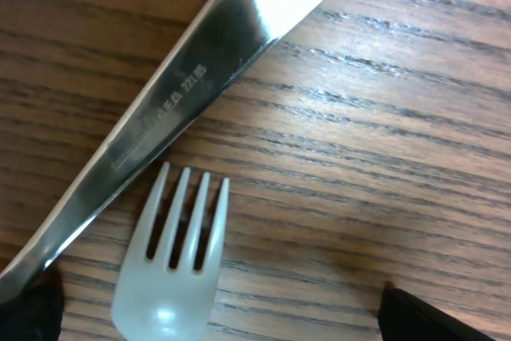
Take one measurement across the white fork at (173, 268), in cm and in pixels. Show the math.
Physical size ≈ 2.5 cm
Edges: (126, 257), (217, 280)
Size in pixels = sqrt((217 - 126)^2 + (280 - 257)^2) = 94 px
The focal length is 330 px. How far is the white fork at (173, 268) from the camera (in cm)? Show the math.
Depth = focal length * physical size / size in pixels = 330 * 2.5 / 94 = 8.8 cm
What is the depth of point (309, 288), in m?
0.10
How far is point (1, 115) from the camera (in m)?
0.08
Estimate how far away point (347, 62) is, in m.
0.07
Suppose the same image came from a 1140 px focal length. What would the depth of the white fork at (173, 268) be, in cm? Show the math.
Depth = focal length * physical size / size in pixels = 1140 * 2.5 / 94 = 30.3 cm
